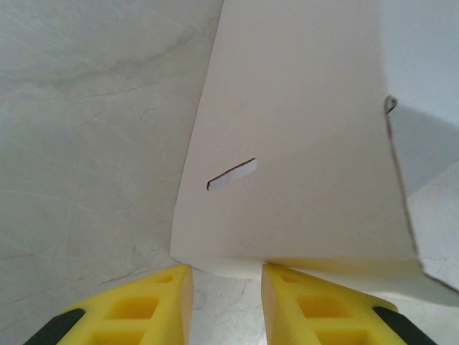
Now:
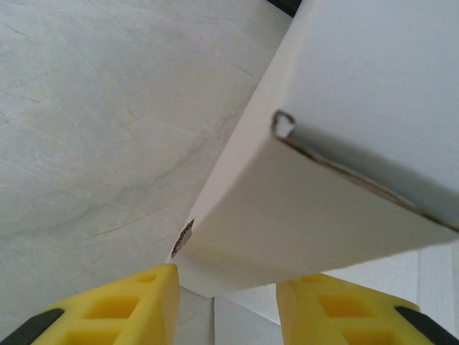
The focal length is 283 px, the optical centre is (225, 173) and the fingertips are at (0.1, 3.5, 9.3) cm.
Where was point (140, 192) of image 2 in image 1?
[133, 67]
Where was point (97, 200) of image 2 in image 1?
[95, 66]
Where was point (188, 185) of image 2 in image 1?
[176, 69]
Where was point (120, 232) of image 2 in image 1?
[116, 96]
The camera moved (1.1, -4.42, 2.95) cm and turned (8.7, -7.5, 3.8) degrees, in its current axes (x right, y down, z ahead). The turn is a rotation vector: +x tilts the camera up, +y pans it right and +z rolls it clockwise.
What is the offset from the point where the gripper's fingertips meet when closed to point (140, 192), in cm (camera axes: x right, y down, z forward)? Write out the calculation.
In image 1: (133, 67)
Lens distortion: small
Without the rotation = (133, 67) rotated by (-8.7, 7.5, -3.8) degrees = (171, 121)
Parallax in y = 121 - 192 = -71 px
Pixels from centre = 121 - 173 = -52 px
Depth = (focal length * move down - pixels from centre * move ahead) / parallax = (283 * (-4.42) - (-52) * 2.95) / (-71) = (-1250.86 - (-153.4)) / (-71) = -1097.46 / (-71) = 15.5 cm
Right of the camera = (x - centre x) * depth / focal length = (140 - 225) * 15.5 / 283 = -4.7 cm
Down from the camera = (y - centre y) * depth / focal length = (192 - 173) * 15.5 / 283 = 1.0 cm
Offset = (right, down, depth) - fingertips = (-4.7, 1.0, 15.5) - (0.1, 3.5, 9.3) = (-4.8, -2.5, 6.2) cm
Would the fingertips close on that exact spot? no
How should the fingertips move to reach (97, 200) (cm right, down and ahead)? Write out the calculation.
In image 1: (95, 66)
Lens distortion: small
Without the rotation = (95, 66) rotated by (-8.7, 7.5, -3.8) degrees = (137, 123)
Parallax in y = 123 - 200 = -77 px
Pixels from centre = 123 - 173 = -50 px
Depth = (focal length * move down - pixels from centre * move ahead) / parallax = (283 * (-4.42) - (-50) * 2.95) / (-77) = (-1250.86 - (-147.5)) / (-77) = -1103.36 / (-77) = 14.3 cm
Right of the camera = (x - centre x) * depth / focal length = (97 - 225) * 14.3 / 283 = -6.5 cm
Down from the camera = (y - centre y) * depth / focal length = (200 - 173) * 14.3 / 283 = 1.4 cm
Offset = (right, down, depth) - fingertips = (-6.5, 1.4, 14.3) - (0.1, 3.5, 9.3) = (-6.6, -2.1, 5.0) cm
Would the fingertips close on that exact spot? no
